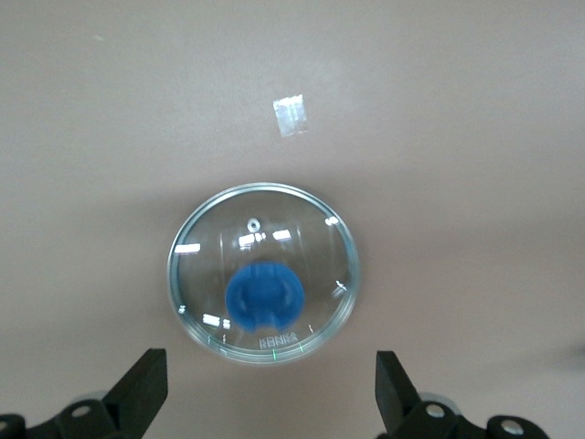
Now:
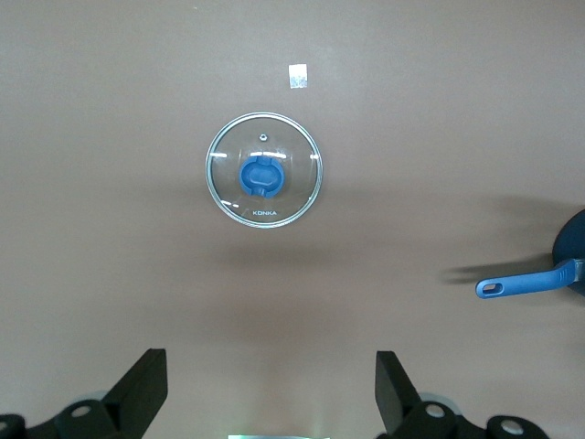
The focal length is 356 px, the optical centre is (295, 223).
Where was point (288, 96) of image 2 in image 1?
[281, 151]
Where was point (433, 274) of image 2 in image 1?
[548, 367]
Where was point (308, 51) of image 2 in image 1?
[300, 74]
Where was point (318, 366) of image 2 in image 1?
out of view
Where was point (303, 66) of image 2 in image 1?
[297, 98]
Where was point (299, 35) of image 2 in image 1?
[280, 50]
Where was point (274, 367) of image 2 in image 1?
out of view
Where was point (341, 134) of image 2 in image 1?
[375, 193]
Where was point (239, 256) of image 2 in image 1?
[249, 408]
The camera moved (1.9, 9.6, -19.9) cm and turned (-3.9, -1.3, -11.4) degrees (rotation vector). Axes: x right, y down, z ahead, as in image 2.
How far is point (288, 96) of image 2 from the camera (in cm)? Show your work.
In image 1: (281, 151)
Lens distortion: small
Without the rotation = (281, 151) rotated by (3.9, 1.3, 11.4) degrees = (306, 125)
Parallax in y = 125 − 96 = 29 px
Pixels from centre = 125 − 223 = -98 px
Depth = (focal length × move down − pixels from centre × move ahead) ÷ parallax = (356 × 9.6 − (-98) × (-19.9)) ÷ 29 = (3417.6 − 1950.2) ÷ 29 = 1467.4 ÷ 29 = 50.6 cm
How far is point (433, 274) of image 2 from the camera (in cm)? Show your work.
In image 1: (548, 367)
Lens distortion: small
Without the rotation = (548, 367) rotated by (3.9, 1.3, 11.4) degrees = (522, 388)
Parallax in y = 388 − 274 = 114 px
Pixels from centre = 388 − 223 = 165 px
Depth = (focal length × move down − pixels from centre × move ahead) ÷ parallax = (356 × 9.6 − 165 × (-19.9)) ÷ 114 = (3417.6 − (-3283.5)) ÷ 114 = 6701.1 ÷ 114 = 58.8 cm
